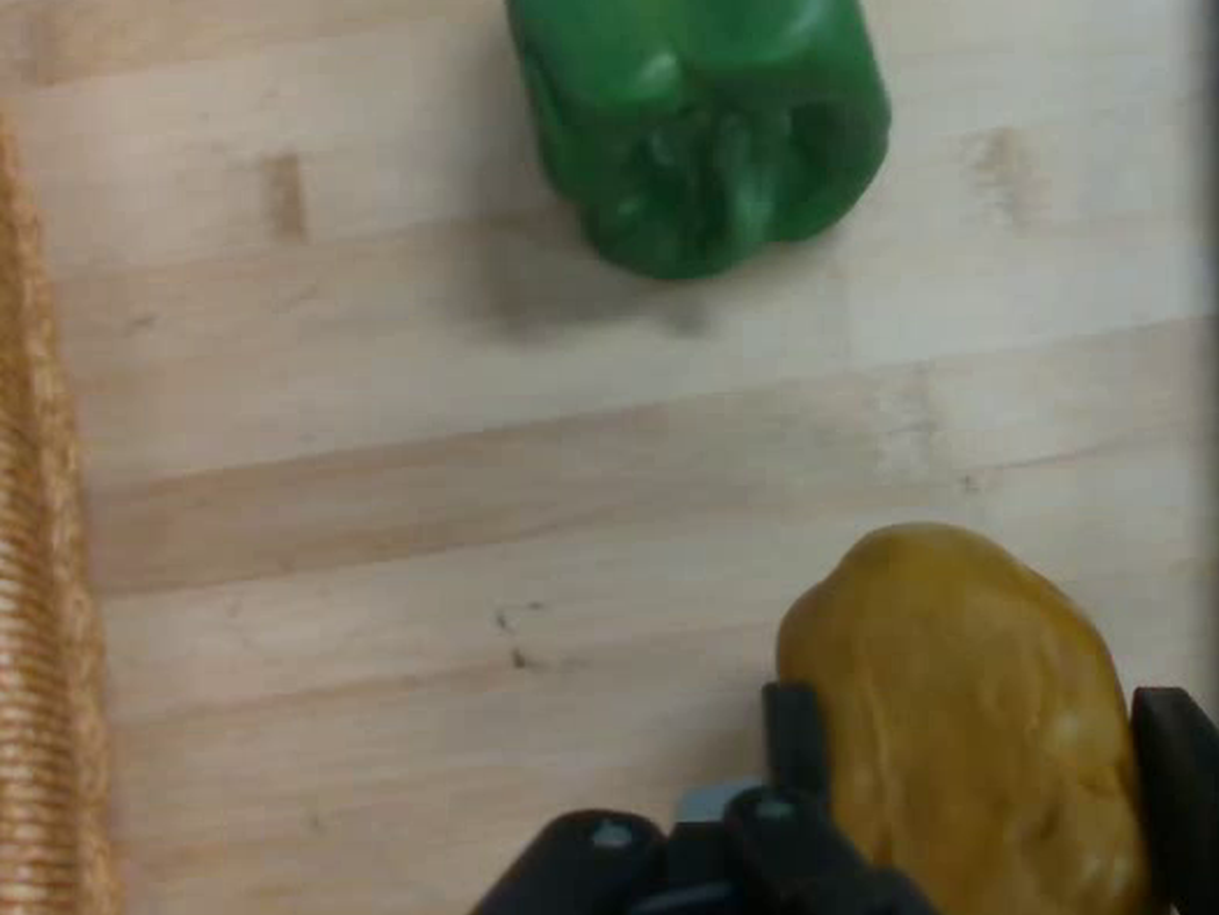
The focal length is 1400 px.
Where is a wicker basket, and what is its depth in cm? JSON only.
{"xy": [35, 716], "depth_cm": 21.0}
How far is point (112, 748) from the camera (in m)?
0.279
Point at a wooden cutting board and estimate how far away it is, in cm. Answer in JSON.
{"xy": [419, 530], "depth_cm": 28.5}
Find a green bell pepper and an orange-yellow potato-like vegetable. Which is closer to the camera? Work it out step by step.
Green bell pepper: pixel (697, 89), depth ≈ 23.9 cm
Orange-yellow potato-like vegetable: pixel (987, 728), depth ≈ 17.0 cm
Compare the depths: 17.0 < 23.9
Answer: orange-yellow potato-like vegetable
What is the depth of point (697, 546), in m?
0.279
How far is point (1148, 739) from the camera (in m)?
0.171
